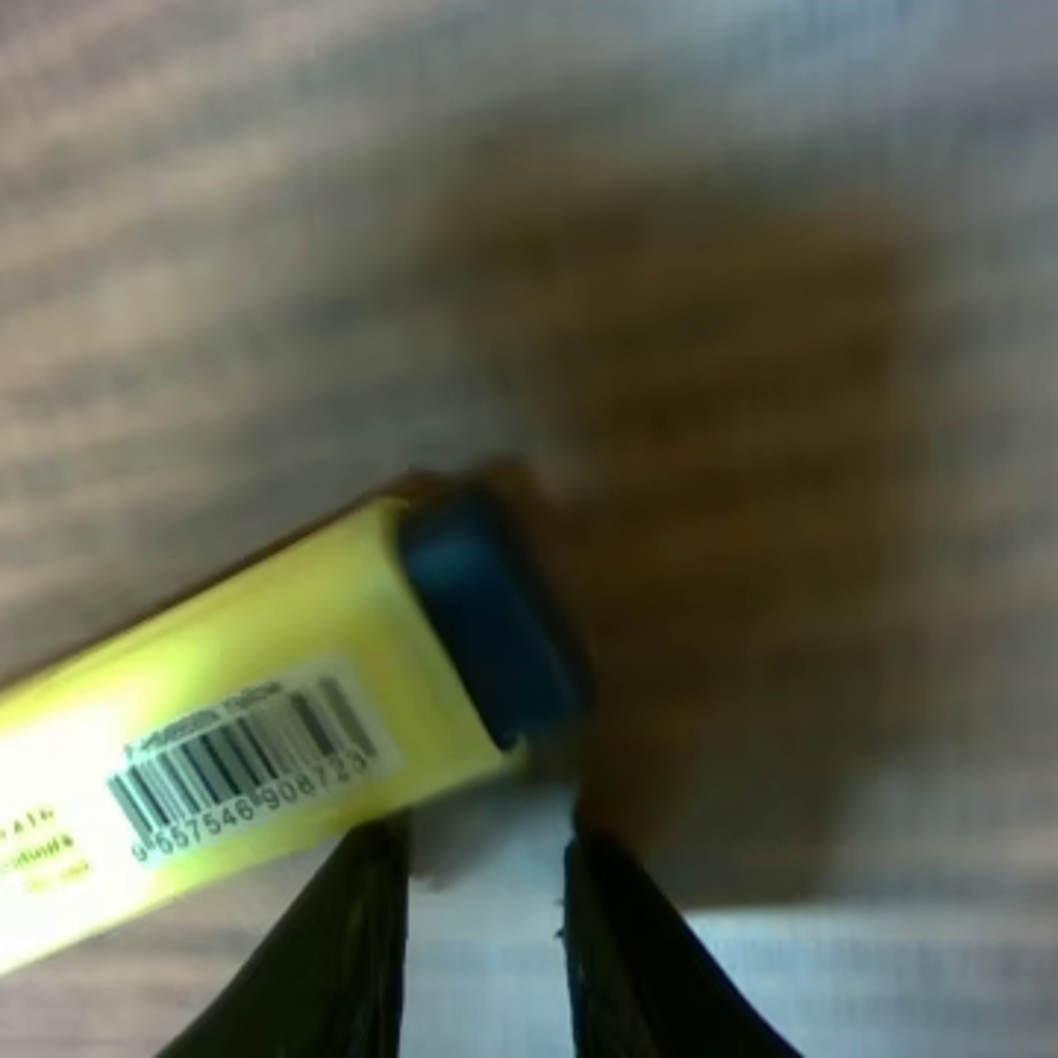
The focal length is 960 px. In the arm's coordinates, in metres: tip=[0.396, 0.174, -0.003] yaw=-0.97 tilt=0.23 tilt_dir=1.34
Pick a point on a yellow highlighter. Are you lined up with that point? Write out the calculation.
Yellow highlighter: pixel (342, 686)
Where the gripper would land: (499, 850)
Error right in the picture ≈ -0.013 m
Error up in the picture ≈ 0.022 m
Picture right, in the arm's axes = (cos(yaw), sin(yaw)) = (cos(-0.97), sin(-0.97)) = (0.565, -0.825)
Picture up, in the arm's axes = (-sin(yaw), cos(yaw)) = (0.825, 0.565)
Move = error right · picture right + error up · picture up = -0.013 · (0.565, -0.825) + 0.022 · (0.825, 0.565) = (0.011, 0.023) m
Target = tip + move = (0.396, 0.174) + (0.011, 0.023) = (0.407, 0.197) m
Distance to move = √(0.011² + 0.023²) = 0.025 m
Lined up (within 0.02 m)? 0.025 ≥ 0.02, so no
